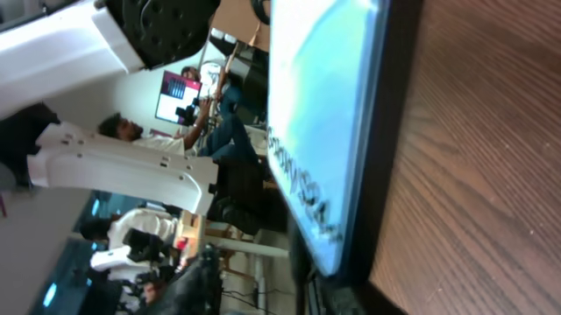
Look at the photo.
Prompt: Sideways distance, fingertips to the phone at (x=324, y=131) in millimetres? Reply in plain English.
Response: I need to move sideways to line up with the phone at (x=324, y=131), and the move is 10 mm right.

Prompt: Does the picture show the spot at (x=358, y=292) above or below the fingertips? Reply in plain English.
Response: The spot at (x=358, y=292) appears below the fingertips in the picture.

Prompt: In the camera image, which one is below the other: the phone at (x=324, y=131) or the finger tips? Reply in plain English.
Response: The finger tips appear below the phone at (x=324, y=131) in the camera image.

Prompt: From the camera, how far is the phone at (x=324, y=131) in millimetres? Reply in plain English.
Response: Relative to the camera, the phone at (x=324, y=131) sits at a depth of 61 mm.

